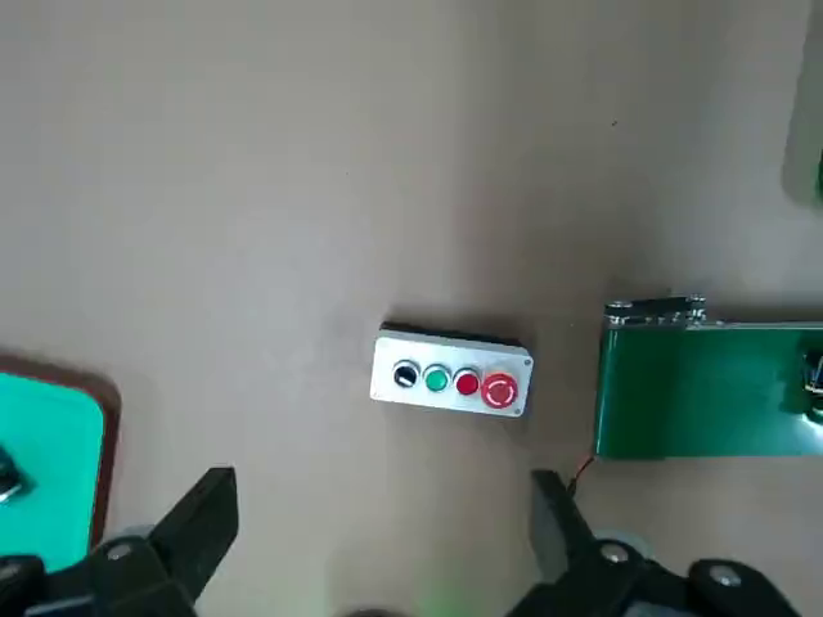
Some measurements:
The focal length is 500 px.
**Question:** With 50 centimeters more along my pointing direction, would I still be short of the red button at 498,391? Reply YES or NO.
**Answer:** NO.

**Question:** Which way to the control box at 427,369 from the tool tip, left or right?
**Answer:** Horizontally, the control box at 427,369 is offset from the gripper to the right.

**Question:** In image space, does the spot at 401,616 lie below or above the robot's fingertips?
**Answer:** In the photo, the spot at 401,616 is below the robot's fingertips.

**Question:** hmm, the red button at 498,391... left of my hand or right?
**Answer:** To line up with the red button at 498,391, the gripper must shift right.

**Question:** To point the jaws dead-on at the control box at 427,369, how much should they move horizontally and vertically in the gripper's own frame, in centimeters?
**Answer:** The sideways and vertical offset from the gripper's axis to the control box at 427,369 is 1.7 centimeters to the right and 5.3 centimeters down.

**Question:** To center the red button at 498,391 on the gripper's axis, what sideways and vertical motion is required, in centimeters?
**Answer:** The sideways and vertical offset from the gripper's axis to the red button at 498,391 is 9.0 centimeters to the right and 7.4 centimeters down.

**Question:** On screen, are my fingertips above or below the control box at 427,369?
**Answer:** In the picture, the fingertips are below the control box at 427,369.

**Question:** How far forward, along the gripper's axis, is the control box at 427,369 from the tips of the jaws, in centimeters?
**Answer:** Depth-wise, along the approach, the control box at 427,369 lies in front of the fingers by 36.9 centimeters.

